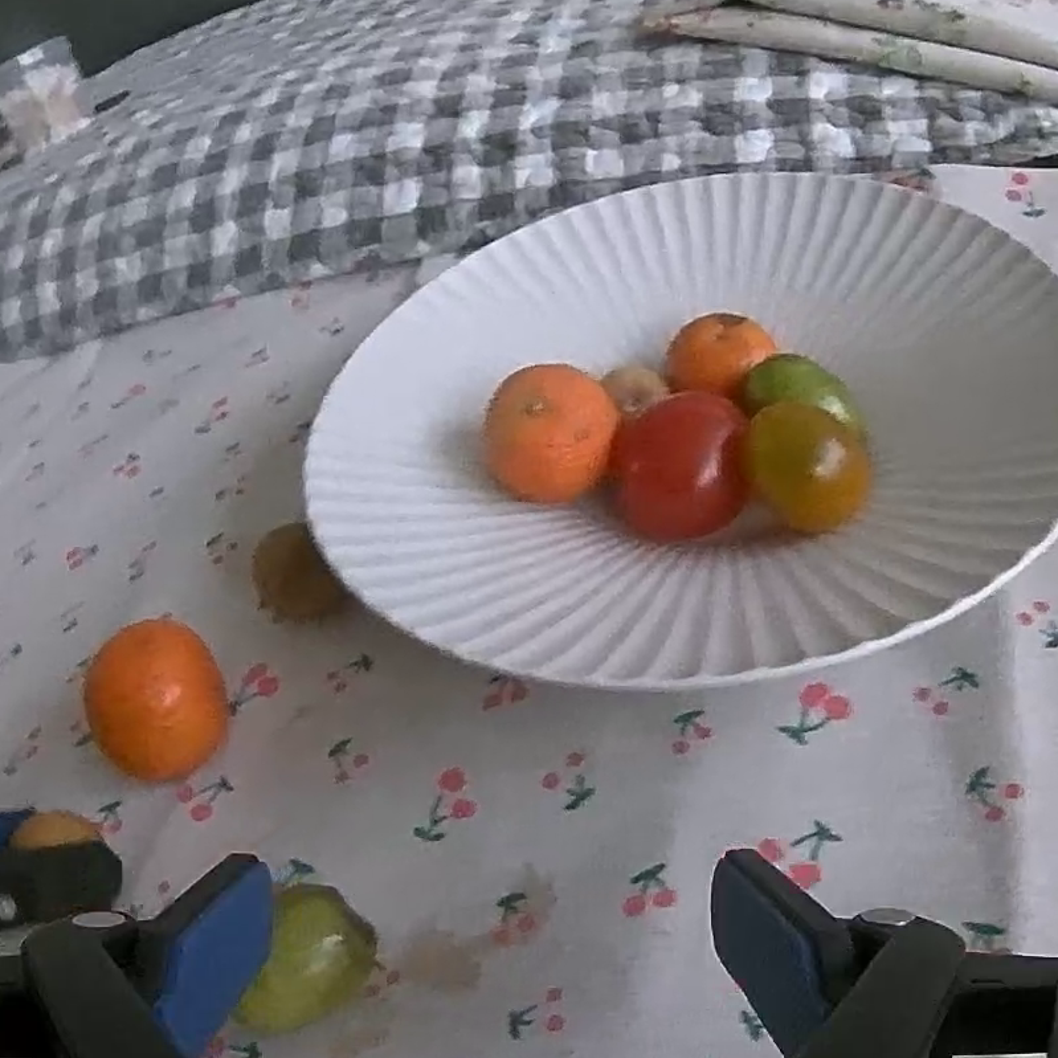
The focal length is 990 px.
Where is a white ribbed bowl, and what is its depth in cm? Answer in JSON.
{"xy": [958, 302], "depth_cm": 24.8}
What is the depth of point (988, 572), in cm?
17.5
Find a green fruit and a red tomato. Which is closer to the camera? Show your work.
Green fruit: at (302, 958), depth ≈ 19.1 cm
Red tomato: at (679, 464), depth ≈ 23.7 cm
Comparison: 19.1 < 23.7
Closer to the camera: green fruit
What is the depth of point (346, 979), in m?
0.194
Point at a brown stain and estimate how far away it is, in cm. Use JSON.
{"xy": [454, 958], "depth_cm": 20.2}
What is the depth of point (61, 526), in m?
0.372
